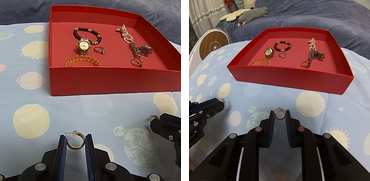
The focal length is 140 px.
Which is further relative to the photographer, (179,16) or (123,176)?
(179,16)

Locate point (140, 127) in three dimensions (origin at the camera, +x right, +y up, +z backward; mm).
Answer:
(66, -46, -173)

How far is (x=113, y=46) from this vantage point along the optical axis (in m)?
0.288

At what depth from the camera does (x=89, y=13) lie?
0.325 meters

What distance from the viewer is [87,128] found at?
160 millimetres

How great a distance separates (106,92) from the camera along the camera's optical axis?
0.195 meters

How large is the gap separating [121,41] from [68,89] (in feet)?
0.660

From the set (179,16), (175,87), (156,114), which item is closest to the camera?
(156,114)

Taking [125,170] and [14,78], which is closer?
[125,170]

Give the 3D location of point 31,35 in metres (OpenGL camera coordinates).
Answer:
(-0.125, 0.123, -0.274)

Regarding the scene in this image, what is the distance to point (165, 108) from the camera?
7.98 inches

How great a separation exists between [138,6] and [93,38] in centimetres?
64.2

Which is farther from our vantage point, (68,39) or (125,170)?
(68,39)

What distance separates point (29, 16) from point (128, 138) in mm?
800

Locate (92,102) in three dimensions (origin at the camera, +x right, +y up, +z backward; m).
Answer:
(0.002, -0.016, -0.184)

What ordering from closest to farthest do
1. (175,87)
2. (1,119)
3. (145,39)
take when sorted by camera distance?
(1,119) → (175,87) → (145,39)

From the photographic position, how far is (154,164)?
0.466 ft

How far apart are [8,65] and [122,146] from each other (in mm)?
211

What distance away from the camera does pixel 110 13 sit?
33.4cm

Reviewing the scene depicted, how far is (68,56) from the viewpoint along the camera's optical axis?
239 mm

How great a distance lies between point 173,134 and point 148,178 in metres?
0.083

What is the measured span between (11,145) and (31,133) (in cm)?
2.7

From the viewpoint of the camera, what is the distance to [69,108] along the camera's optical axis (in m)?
0.173
